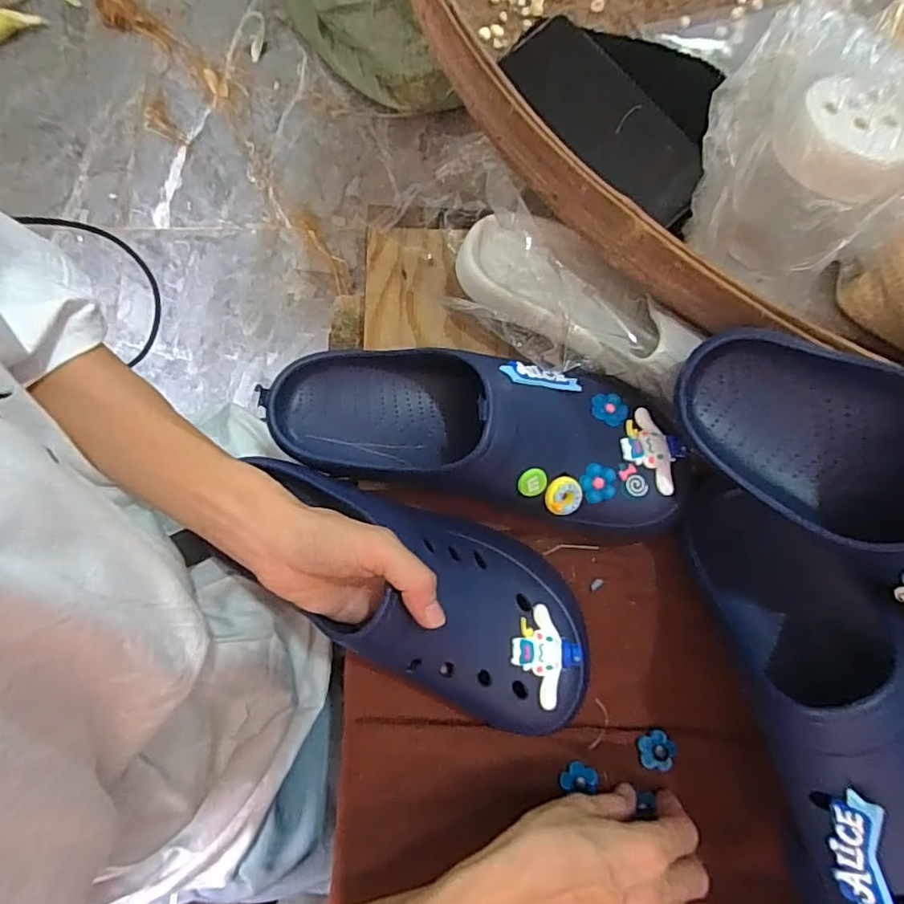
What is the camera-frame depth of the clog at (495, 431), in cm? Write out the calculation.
Edges: (261, 392), (679, 483)
Physical size across the line of sight ≈ 28.9 cm
Apparent size = √((679 - 261)² + (483 - 392)²) = 428 px
Focal length ≈ 580 px
Depth = focal length · physical size / apparent size = 580 · 28.9 / 428 = 39.2 cm
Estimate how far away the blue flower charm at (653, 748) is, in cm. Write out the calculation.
Edges: (656, 729), (656, 772)
Physical size across the line of sight ≈ 2.9 cm
Apparent size = 772 - 729 = 43 px
Depth = focal length · physical size / apparent size = 580 · 2.9 / 43 = 39.1 cm
